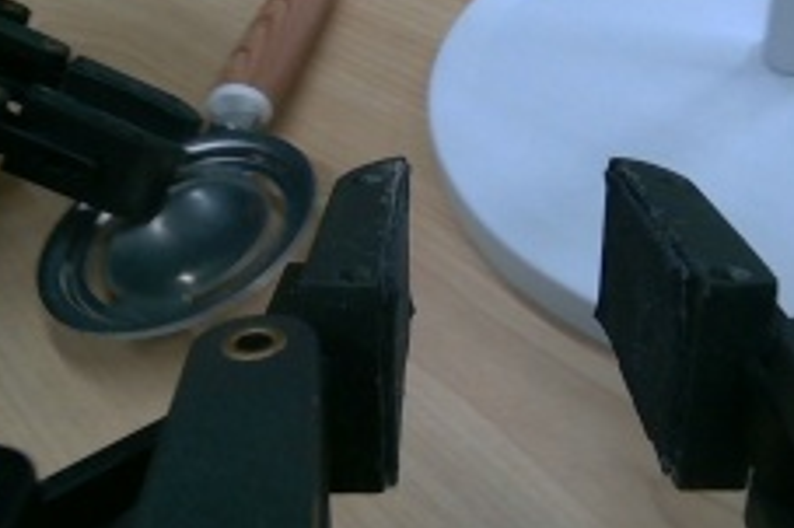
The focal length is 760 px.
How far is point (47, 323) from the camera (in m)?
0.195
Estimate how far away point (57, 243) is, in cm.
19.3
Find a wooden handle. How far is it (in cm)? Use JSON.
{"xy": [267, 61], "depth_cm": 23.8}
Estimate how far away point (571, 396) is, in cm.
15.8
